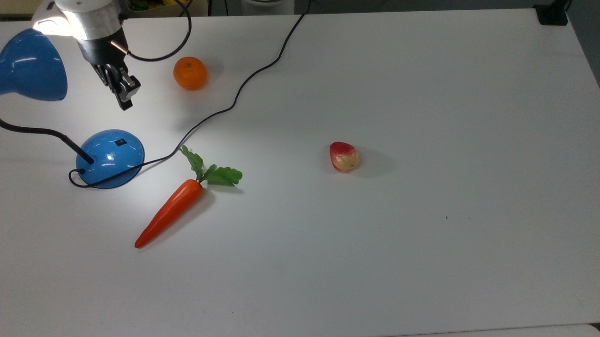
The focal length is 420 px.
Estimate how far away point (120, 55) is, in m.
0.700
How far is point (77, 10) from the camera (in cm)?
60.8
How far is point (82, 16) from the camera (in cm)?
61.5
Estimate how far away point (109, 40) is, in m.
0.683
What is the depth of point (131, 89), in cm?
72.8
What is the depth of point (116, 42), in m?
0.681
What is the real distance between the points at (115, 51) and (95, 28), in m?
0.057
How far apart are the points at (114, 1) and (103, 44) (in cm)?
7.1
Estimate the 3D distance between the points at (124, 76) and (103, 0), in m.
0.139
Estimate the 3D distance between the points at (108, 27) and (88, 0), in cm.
4.9
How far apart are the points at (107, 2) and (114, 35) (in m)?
0.065
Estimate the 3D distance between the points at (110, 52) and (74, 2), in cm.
9.7
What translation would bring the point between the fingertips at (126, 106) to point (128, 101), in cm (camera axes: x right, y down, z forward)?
1.2, -0.7, -2.1
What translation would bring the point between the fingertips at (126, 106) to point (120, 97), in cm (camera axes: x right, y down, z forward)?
0.5, -1.1, -4.3
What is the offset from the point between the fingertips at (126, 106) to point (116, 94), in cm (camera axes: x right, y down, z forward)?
-0.2, -1.6, -4.2
